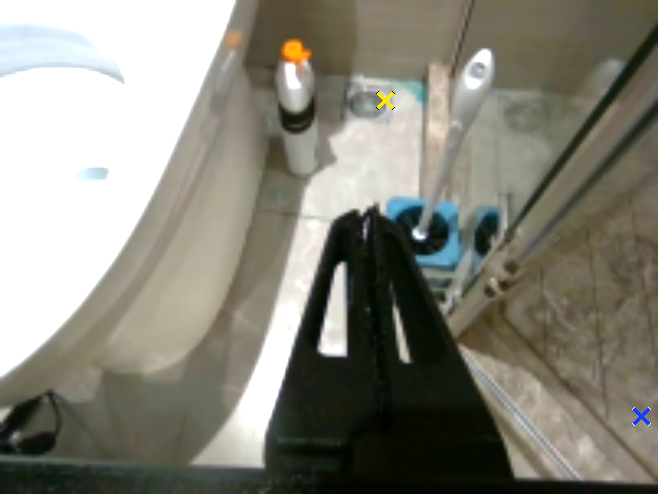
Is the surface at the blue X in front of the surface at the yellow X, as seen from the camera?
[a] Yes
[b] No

a

